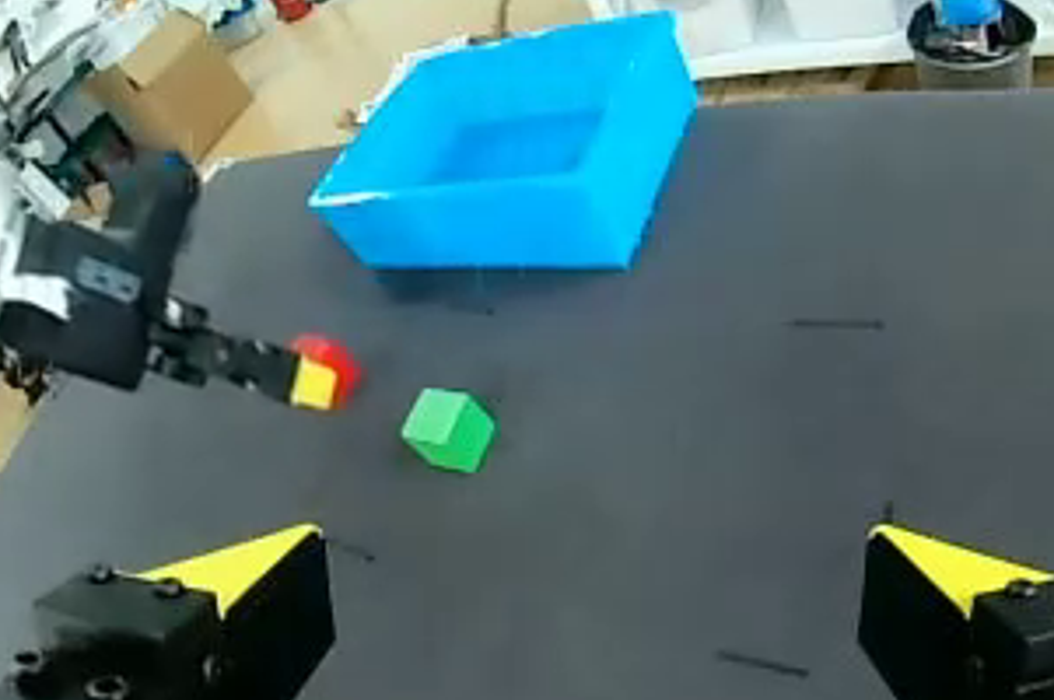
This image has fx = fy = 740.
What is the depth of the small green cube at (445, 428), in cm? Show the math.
True size ≈ 4.4 cm
Edges: (411, 411), (489, 450)
Apparent size = √((489 − 411)² + (450 − 411)²) = 87 px
Depth = focal length × true size / apparent size = 740 × 4.4 / 87 = 37.4 cm
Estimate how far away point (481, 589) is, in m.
0.309
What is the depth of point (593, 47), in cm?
49.4
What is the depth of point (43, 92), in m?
2.883
